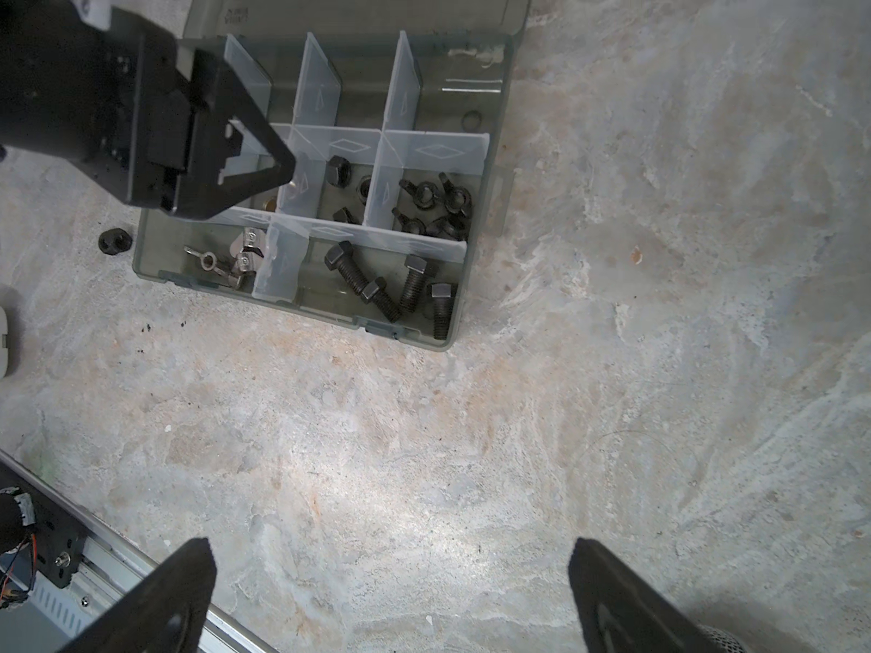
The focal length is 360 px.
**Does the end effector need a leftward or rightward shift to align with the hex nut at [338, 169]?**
Left

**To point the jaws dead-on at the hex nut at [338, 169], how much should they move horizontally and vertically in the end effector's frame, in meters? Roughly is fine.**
Left: 0.04 m and up: 0.08 m

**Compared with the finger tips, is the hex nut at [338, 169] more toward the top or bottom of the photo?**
Top

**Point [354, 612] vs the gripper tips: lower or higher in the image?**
Lower

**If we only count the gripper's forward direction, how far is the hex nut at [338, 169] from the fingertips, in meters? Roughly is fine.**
0.28 m

